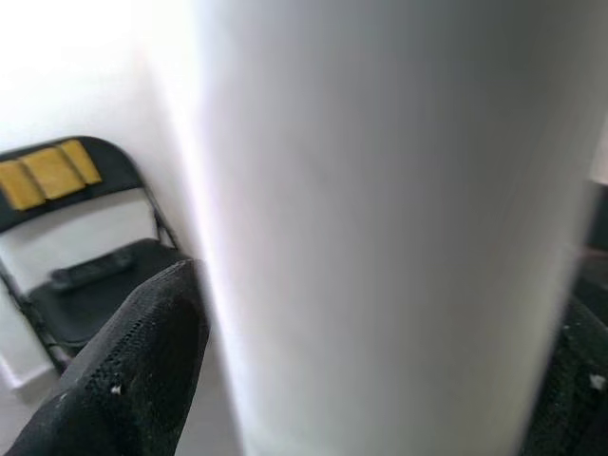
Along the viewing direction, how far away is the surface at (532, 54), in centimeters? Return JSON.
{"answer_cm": 5.1}
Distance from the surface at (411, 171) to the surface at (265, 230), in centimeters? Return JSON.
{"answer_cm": 2.5}
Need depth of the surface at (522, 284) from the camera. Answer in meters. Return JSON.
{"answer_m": 0.061}
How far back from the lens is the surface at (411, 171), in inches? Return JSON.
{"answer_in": 2.0}
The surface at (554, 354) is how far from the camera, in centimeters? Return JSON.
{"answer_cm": 6.3}
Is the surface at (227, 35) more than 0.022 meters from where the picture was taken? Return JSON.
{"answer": true}
